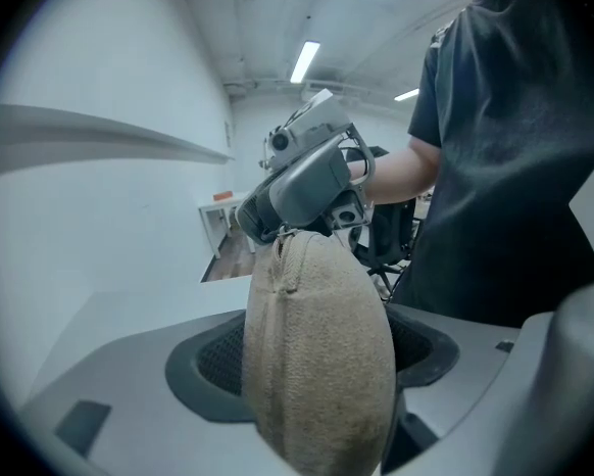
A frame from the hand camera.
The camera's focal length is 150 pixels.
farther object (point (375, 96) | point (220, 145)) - point (375, 96)
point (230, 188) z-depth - 12.0 ft
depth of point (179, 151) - 4.5 ft
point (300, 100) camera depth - 11.6 ft
